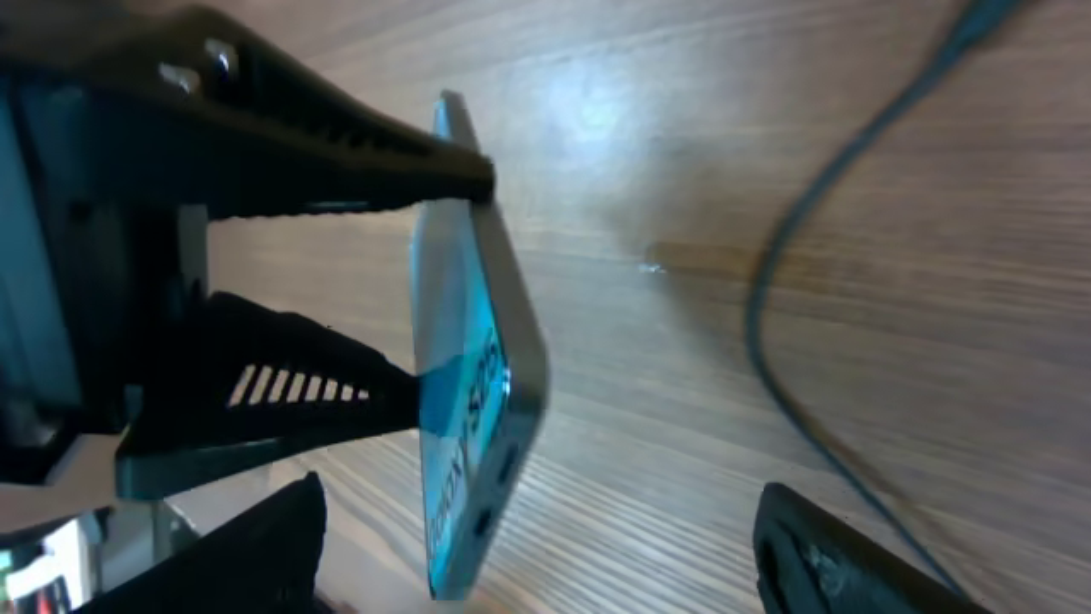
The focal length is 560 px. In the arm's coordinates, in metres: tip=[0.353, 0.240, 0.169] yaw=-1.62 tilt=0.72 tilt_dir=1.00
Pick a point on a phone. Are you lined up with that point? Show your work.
Phone: pixel (486, 384)
Where the gripper would land if lowered vertically: (792, 357)
Gap right in the image ≈ -0.005 m
Gap up in the image ≈ 0.023 m, ignoring height (the point only appears below the landing spot because of the viewpoint)
Image right, in the arm's axes = (cos(yaw), sin(yaw)) = (cos(-1.62), sin(-1.62)) = (-0.049, -0.999)
Image up, in the arm's axes = (-sin(yaw), cos(yaw)) = (0.999, -0.049)
Move = gap right × image right + gap up × image up = -0.005 × (-0.049, -0.999) + 0.023 × (0.999, -0.049) = (0.023, 0.004) m
New position = tip + move = (0.353, 0.240) + (0.023, 0.004) = (0.376, 0.244) m
Length of the move = √(0.023² + 0.004²) = 0.023 m
Lined up (within 0.02 m)? 0.023 ≥ 0.02, so no
